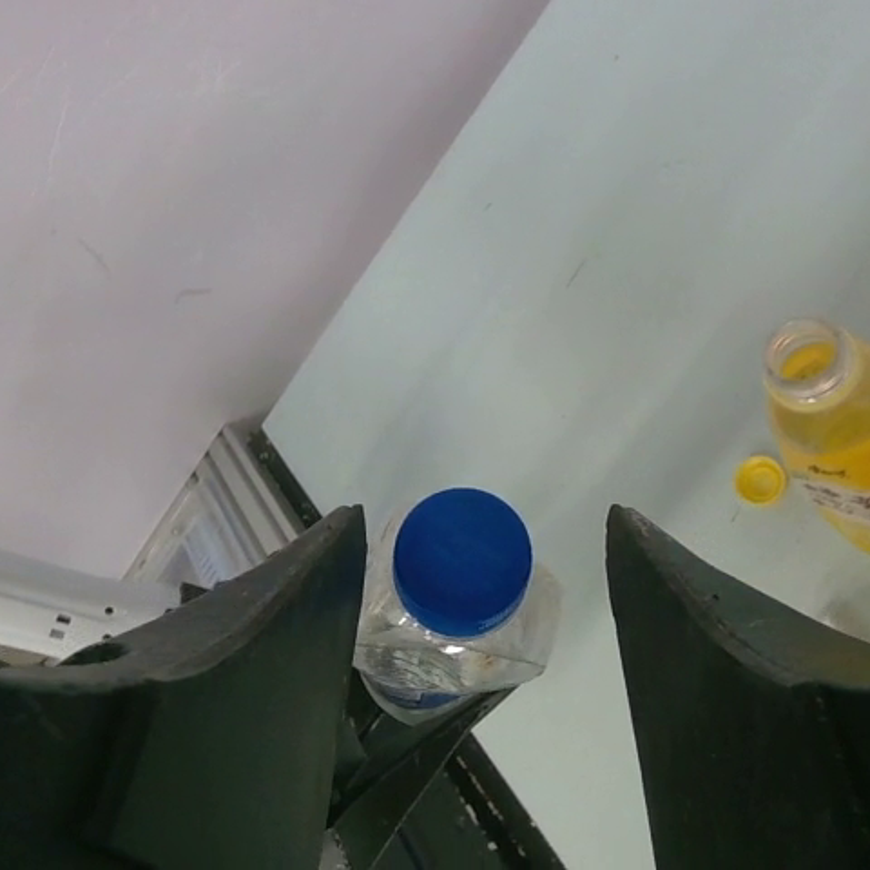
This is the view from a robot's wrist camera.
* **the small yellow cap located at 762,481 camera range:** 43.6cm.
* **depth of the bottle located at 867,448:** 25.3cm.
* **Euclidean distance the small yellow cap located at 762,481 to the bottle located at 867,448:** 18.8cm.
